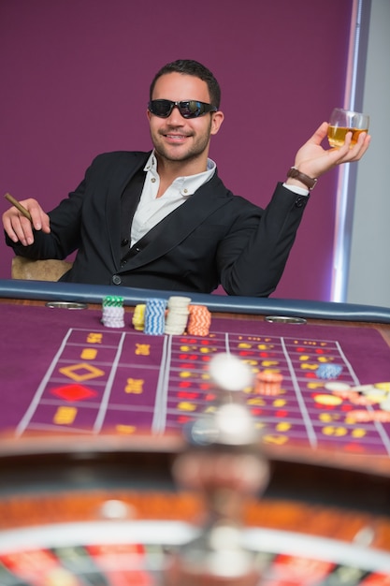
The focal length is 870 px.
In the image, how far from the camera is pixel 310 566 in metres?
0.70

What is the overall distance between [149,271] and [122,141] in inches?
83.1

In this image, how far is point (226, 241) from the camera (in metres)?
2.72

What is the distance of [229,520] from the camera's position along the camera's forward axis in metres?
0.54

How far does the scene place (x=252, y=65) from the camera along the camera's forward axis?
4.63 meters

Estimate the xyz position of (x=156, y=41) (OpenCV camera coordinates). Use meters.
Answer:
(-0.21, -1.34, 4.64)

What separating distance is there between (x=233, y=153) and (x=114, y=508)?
4042 millimetres

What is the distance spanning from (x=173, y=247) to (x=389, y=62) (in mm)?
2137

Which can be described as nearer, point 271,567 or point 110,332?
point 271,567

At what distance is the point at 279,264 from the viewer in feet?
8.26

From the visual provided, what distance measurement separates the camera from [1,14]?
4.65 m

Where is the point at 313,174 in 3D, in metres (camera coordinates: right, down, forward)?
(0.33, -0.33, 2.44)

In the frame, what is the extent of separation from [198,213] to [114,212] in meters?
0.28

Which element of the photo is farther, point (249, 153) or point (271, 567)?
point (249, 153)

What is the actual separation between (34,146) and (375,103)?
1.82 meters

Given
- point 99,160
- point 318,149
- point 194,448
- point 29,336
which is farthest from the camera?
point 99,160

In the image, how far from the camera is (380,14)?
14.0 feet

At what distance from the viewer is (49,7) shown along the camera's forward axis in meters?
4.66

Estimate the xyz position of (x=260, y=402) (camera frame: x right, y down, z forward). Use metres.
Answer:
(0.10, 0.17, 1.32)

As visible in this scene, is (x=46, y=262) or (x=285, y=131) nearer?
(x=46, y=262)

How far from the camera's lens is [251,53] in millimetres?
4633

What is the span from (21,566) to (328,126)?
1942 millimetres

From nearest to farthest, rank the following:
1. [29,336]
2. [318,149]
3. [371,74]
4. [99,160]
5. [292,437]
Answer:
1. [292,437]
2. [29,336]
3. [318,149]
4. [99,160]
5. [371,74]
